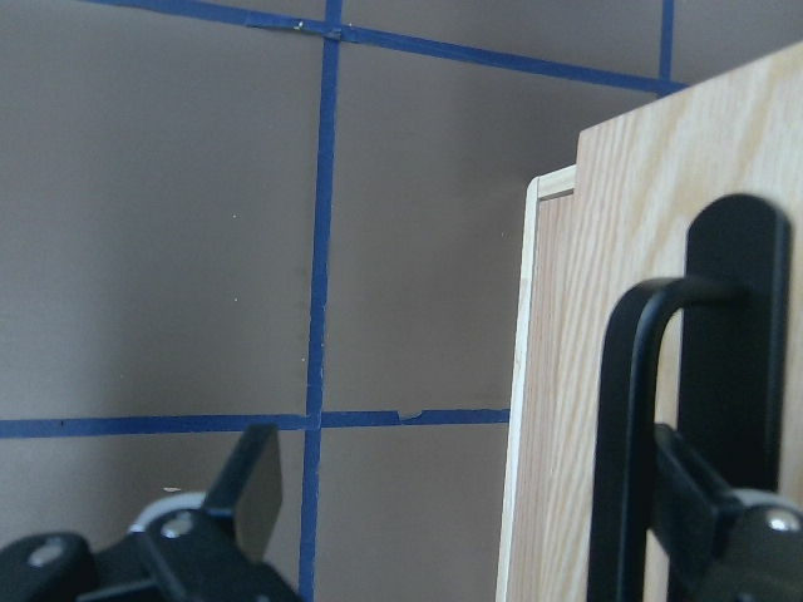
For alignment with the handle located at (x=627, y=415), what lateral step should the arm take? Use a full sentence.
The off-center distance of the handle located at (x=627, y=415) from the gripper centerline is 3.9 centimeters to the right.
